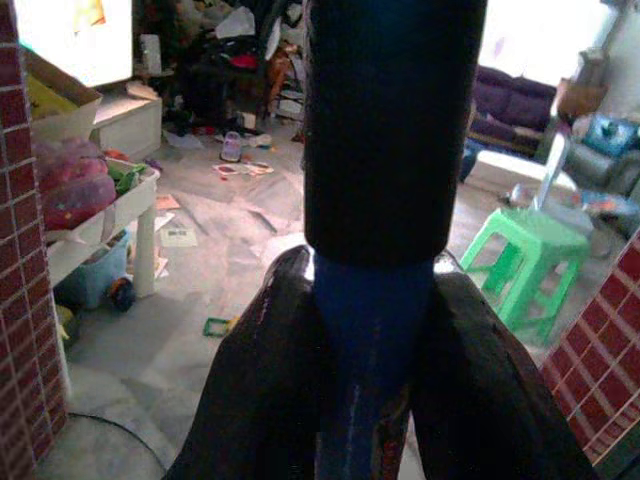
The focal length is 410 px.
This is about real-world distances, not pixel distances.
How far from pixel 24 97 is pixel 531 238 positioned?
1.274m

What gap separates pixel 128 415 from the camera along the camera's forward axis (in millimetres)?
901

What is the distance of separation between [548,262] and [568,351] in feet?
2.167

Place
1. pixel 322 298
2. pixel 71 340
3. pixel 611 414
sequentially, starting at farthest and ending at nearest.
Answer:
1. pixel 71 340
2. pixel 611 414
3. pixel 322 298

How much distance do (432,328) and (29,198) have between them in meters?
0.667

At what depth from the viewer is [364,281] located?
0.062m

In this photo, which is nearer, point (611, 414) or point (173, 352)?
point (611, 414)

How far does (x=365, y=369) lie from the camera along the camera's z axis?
0.070m

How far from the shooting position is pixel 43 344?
695mm

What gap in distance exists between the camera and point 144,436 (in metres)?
0.872

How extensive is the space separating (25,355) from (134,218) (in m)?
0.433

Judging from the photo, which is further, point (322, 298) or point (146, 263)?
point (146, 263)

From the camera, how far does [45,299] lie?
2.194ft

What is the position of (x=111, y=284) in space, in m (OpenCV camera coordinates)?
(-0.594, 0.143, 1.151)

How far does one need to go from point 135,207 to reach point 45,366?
408 millimetres

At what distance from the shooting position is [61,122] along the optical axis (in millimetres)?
860

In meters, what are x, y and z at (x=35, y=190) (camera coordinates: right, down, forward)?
(-0.410, -0.063, 0.583)

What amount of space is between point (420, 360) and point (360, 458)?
2.5 centimetres

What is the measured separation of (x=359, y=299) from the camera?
6.3cm

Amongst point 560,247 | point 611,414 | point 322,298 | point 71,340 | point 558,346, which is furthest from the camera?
point 560,247

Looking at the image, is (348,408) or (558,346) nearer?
(348,408)

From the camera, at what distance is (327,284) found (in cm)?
6.5

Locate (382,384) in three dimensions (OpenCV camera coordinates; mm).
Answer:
(11, 27, 72)
